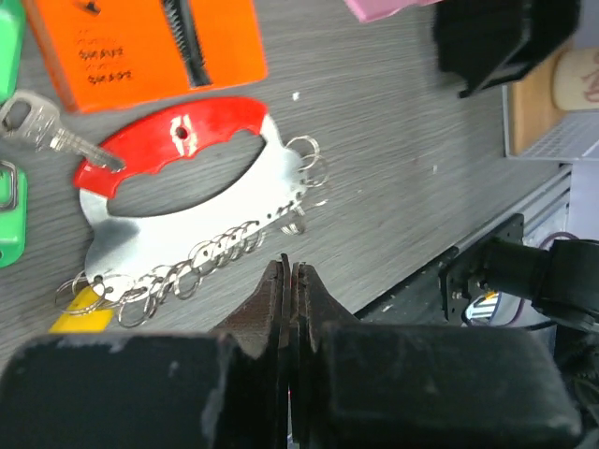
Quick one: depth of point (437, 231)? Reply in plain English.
Maybe 391 millimetres.

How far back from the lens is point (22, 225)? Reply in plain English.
Point (22, 225) sits about 164 millimetres away.

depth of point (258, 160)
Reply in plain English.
Looks like 237 millimetres.

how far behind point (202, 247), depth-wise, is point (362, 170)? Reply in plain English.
Point (362, 170) is 79 millimetres farther back.

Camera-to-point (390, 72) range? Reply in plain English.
Around 304 millimetres.

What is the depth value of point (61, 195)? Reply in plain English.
Somewhere near 174 millimetres.

